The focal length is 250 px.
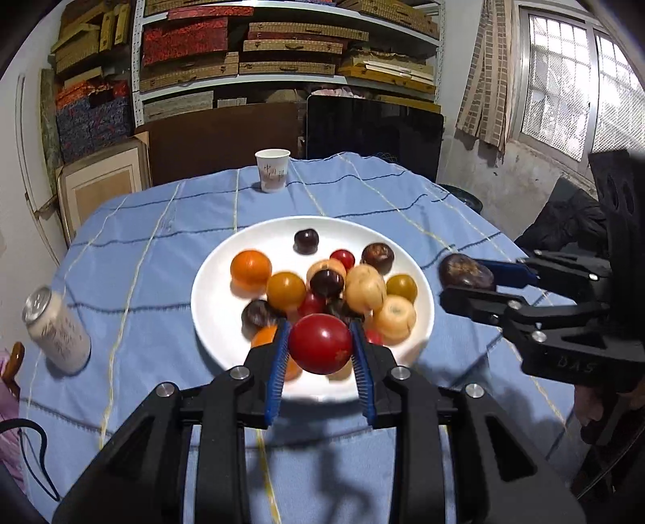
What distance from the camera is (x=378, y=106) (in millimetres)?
1194

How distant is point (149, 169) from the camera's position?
38.96 inches

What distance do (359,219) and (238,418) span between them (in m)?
0.406

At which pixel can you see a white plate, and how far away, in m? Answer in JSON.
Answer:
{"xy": [210, 306], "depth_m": 0.233}

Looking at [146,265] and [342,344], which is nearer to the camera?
[342,344]

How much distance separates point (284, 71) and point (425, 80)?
94.4cm

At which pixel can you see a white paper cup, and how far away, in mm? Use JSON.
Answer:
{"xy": [273, 170], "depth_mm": 472}

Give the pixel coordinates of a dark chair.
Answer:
(563, 218)

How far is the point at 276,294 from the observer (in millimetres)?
216

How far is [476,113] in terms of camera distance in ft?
3.561

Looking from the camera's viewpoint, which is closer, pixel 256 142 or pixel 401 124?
pixel 256 142

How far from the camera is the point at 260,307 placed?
221 mm

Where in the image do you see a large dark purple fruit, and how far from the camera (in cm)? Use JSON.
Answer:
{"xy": [464, 272], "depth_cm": 13.8}

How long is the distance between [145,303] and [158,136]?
117.4cm

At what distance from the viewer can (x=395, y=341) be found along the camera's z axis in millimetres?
230

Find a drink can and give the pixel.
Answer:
(57, 329)

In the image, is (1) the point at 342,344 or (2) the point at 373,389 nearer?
(2) the point at 373,389

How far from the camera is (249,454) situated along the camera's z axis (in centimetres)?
14.9

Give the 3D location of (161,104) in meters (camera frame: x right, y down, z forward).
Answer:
(-0.829, -0.849, 0.897)

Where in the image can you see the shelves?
[282,53]

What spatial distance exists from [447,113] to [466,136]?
23.8 cm

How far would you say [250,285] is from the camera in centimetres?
25.9

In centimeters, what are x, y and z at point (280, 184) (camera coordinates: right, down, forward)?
(-8.0, -17.1, 50.2)
